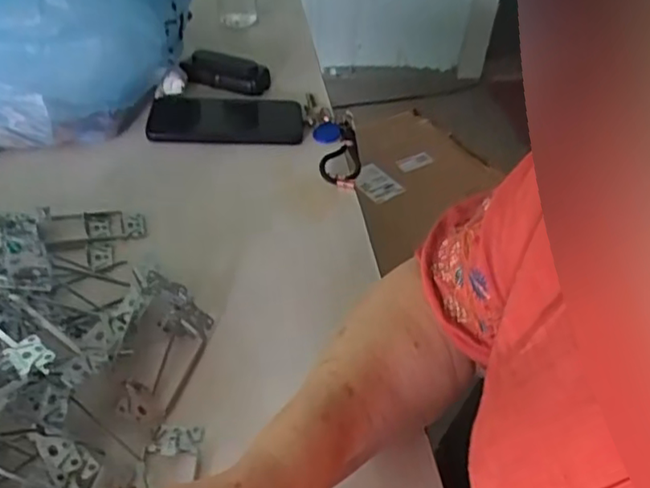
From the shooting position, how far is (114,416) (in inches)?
16.14

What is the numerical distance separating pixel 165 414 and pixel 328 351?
0.132m

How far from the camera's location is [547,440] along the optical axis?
26.8 cm

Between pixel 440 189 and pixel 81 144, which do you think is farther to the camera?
pixel 440 189

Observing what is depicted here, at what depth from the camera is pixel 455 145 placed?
132.0 centimetres

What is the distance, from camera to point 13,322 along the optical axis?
438 mm

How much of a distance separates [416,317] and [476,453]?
0.115 m

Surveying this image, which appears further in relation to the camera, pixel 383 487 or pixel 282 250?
pixel 282 250

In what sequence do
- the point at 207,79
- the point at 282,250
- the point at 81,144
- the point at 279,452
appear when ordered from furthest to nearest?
the point at 207,79 → the point at 81,144 → the point at 282,250 → the point at 279,452

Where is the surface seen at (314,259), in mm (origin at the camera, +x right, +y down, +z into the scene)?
(-10, 14, 590)

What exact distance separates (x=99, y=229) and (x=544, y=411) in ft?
1.383

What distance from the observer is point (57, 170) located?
63.7cm

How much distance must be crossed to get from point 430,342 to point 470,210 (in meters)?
0.100

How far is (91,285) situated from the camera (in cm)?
47.2

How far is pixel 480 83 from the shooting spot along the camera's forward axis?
2.095 meters

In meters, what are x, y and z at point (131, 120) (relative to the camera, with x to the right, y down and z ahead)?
(-0.199, -0.127, 0.647)

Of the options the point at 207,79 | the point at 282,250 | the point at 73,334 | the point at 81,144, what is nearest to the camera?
the point at 73,334

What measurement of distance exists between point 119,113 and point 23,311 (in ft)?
0.936

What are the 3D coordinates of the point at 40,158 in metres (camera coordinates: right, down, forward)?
(-0.285, -0.085, 0.630)

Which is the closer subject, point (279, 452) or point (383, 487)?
point (279, 452)

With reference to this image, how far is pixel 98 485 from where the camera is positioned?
14.60 inches

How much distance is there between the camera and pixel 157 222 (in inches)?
23.75

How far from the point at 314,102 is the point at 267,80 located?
0.254 ft
